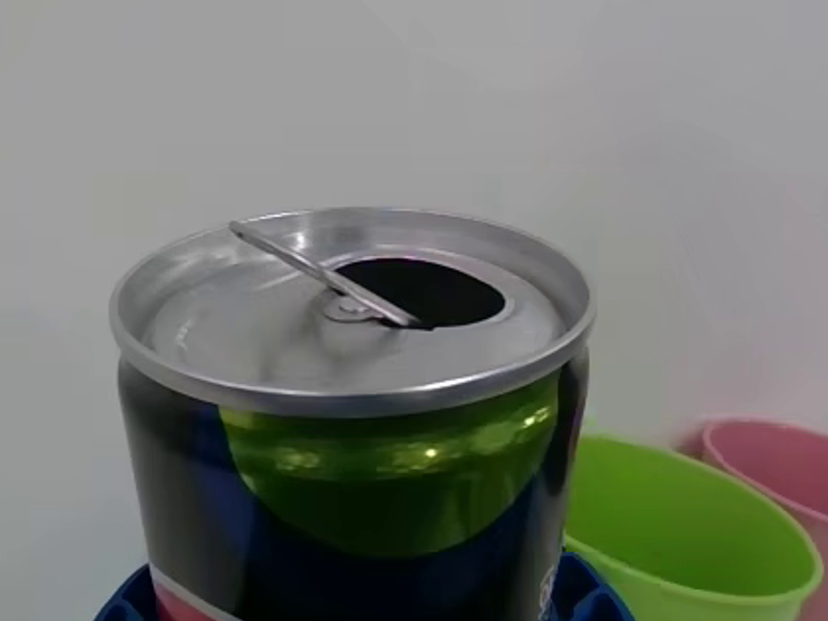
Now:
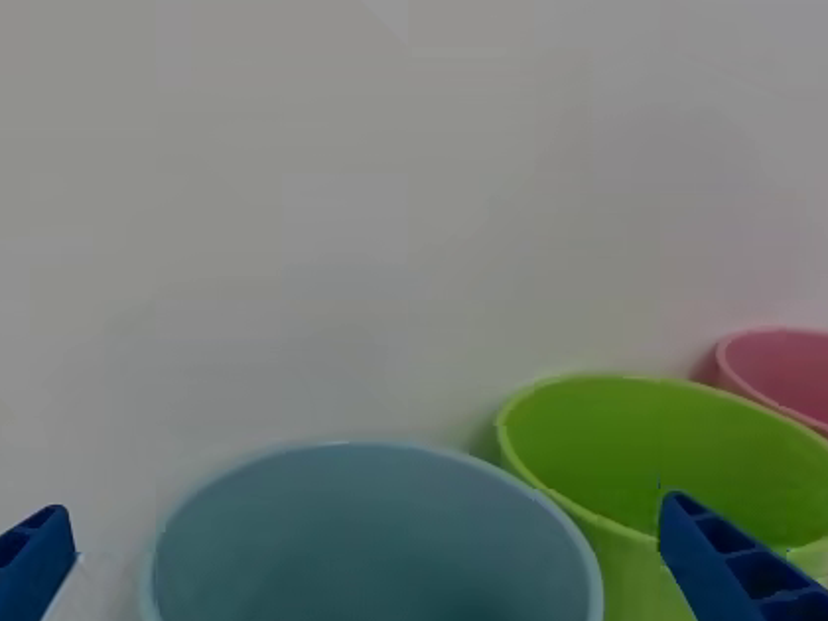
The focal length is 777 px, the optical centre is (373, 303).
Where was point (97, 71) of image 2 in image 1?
[226, 121]
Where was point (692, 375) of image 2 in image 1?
[680, 453]
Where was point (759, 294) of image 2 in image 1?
[748, 388]
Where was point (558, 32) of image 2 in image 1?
[599, 137]
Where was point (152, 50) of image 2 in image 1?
[272, 109]
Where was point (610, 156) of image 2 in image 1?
[630, 247]
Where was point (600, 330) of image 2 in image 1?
[603, 398]
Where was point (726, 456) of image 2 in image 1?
[703, 526]
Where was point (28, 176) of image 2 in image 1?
[157, 197]
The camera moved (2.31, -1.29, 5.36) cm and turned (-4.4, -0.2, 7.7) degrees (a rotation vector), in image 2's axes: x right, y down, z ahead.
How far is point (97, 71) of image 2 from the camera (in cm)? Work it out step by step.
In image 1: (226, 121)
Lens distortion: small
Without the rotation = (226, 121) rotated by (4.4, 0.2, -7.7) degrees = (198, 79)
Parallax in x = 198 − 97 = 101 px
Pixels from centre = 198 − 373 = -175 px
Depth = (focal length × move right − pixels from centre × move ahead) / parallax = (777 × 2.31 − (-175) × 5.36) / 101 = (1794.87 − (-938)) / 101 = 2732.87 / 101 = 27.1 cm
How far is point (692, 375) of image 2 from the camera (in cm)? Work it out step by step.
In image 1: (680, 453)
Lens distortion: small
Without the rotation = (680, 453) rotated by (4.4, 0.2, -7.7) degrees = (693, 350)
Parallax in y = 350 − 375 = -25 px
Pixels from centre = 350 − 303 = 47 px
Depth = (focal length × move down − pixels from centre × move ahead) / parallax = (777 × (-1.29) − 47 × 5.36) / (-25) = (-1002.33 − 251.92) / (-25) = -1254.25 / (-25) = 50.2 cm
